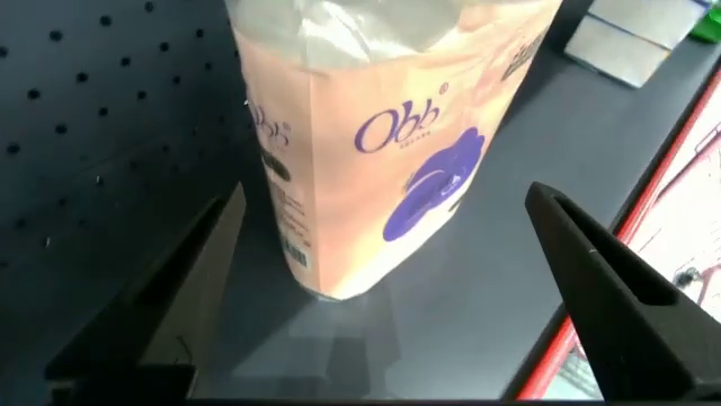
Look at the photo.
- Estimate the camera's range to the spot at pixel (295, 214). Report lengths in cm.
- Approximately 18.4 centimeters.
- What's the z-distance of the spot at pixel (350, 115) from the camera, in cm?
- It's roughly 12.5 centimeters from the lens.
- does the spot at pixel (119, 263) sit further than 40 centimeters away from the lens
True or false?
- false
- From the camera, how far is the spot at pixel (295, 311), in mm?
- Looks like 259 millimeters.
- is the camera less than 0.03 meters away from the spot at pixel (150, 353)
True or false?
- false
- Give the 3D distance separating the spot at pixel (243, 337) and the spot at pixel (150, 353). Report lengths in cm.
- The distance is about 19.2 centimeters.
